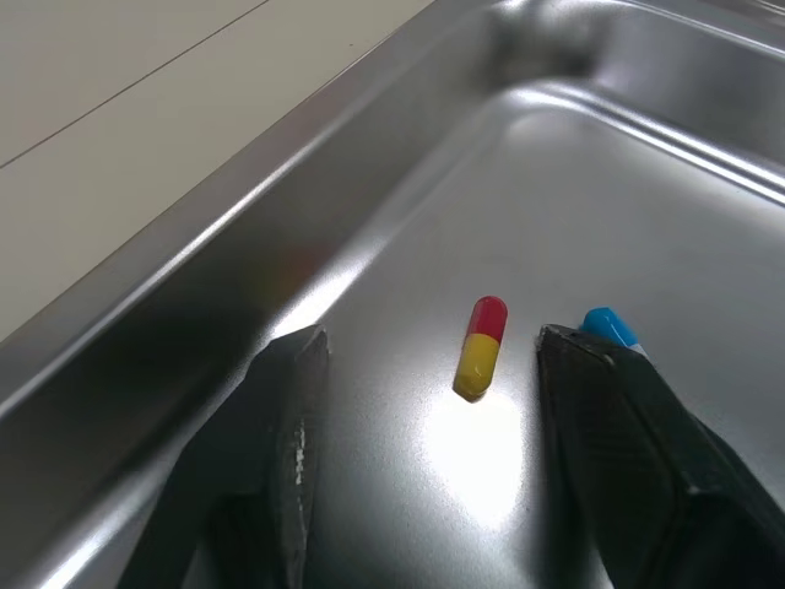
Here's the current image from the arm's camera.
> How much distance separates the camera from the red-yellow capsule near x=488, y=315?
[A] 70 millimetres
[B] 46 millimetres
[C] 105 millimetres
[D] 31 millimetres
C
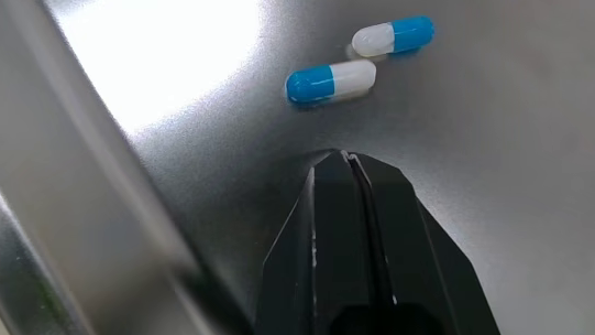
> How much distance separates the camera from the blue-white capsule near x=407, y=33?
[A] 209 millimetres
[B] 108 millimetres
B
